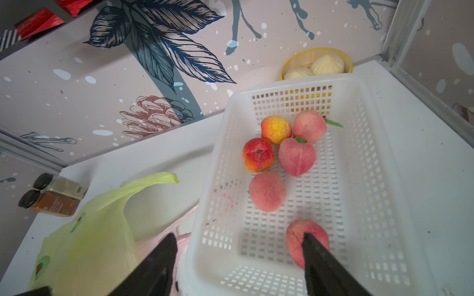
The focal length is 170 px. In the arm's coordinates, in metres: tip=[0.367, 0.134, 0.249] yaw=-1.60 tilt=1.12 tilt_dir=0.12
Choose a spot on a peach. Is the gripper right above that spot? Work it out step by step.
Peach: at (267, 189)
Where the gripper would land: (279, 265)
Gap right in the picture ≈ 0.000 m
Gap up in the picture ≈ 0.097 m
Picture right, in the arm's axes = (cos(yaw), sin(yaw)) = (cos(-1.60), sin(-1.60)) = (-0.029, -1.000)
Picture up, in the arm's axes = (-sin(yaw), cos(yaw)) = (1.000, -0.029)
Move = gap right · picture right + gap up · picture up = 0.000 · (-0.029, -1.000) + 0.097 · (1.000, -0.029) = (0.097, -0.003) m
Goal = tip + move = (0.367, 0.134) + (0.097, -0.003) = (0.464, 0.131) m
Length of the move = √(0.097² + (-0.003)²) = 0.097 m
Lined up (within 0.02 m)? 0.097 ≥ 0.02, so no
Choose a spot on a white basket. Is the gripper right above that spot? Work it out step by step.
White basket: at (348, 194)
Where the gripper would land: (279, 265)
Gap right in the picture ≈ 0.133 m
Gap up in the picture ≈ 0.095 m
Picture right, in the arm's axes = (cos(yaw), sin(yaw)) = (cos(-1.60), sin(-1.60)) = (-0.029, -1.000)
Picture up, in the arm's axes = (-sin(yaw), cos(yaw)) = (1.000, -0.029)
Move = gap right · picture right + gap up · picture up = 0.133 · (-0.029, -1.000) + 0.095 · (1.000, -0.029) = (0.091, -0.136) m
Goal = tip + move = (0.367, 0.134) + (0.091, -0.136) = (0.458, -0.002) m
Length of the move = √(0.091² + (-0.136)²) = 0.164 m
Lined up (within 0.02 m)? 0.164 ≥ 0.02, so no
